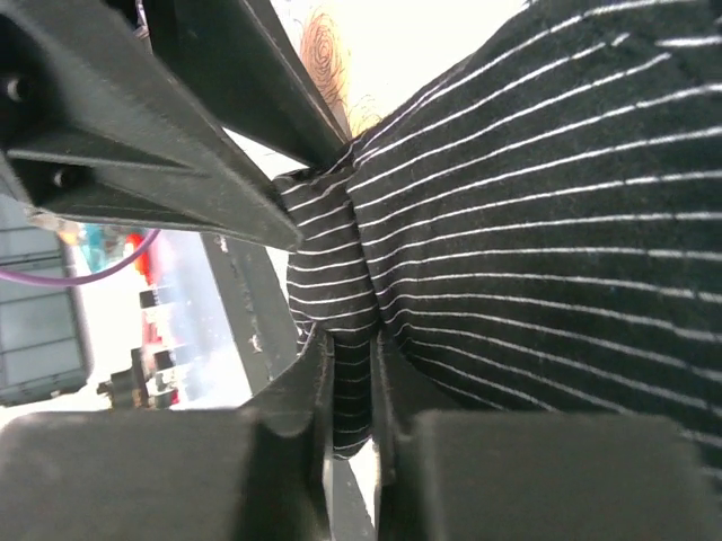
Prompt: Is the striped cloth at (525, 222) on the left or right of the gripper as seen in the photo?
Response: right

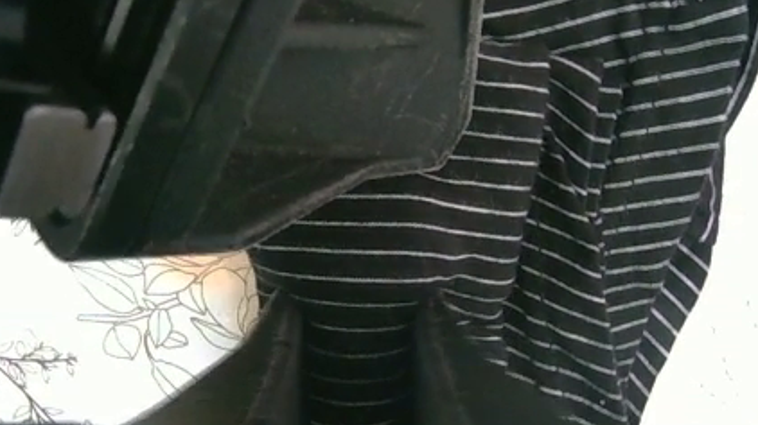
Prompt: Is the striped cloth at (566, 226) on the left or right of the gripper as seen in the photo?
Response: right

